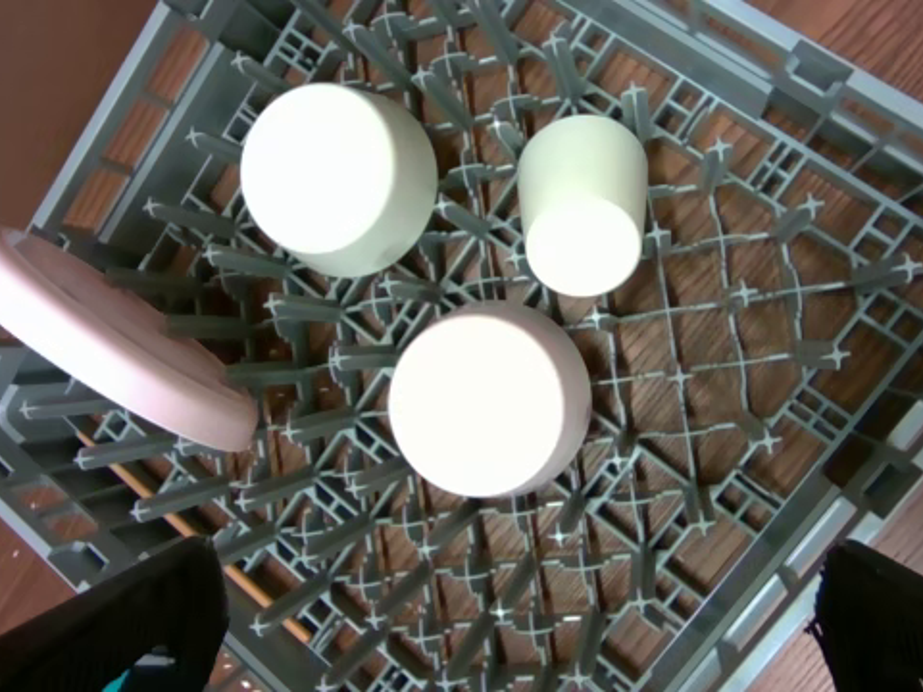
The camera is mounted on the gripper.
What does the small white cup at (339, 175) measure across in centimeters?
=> 11.4 cm
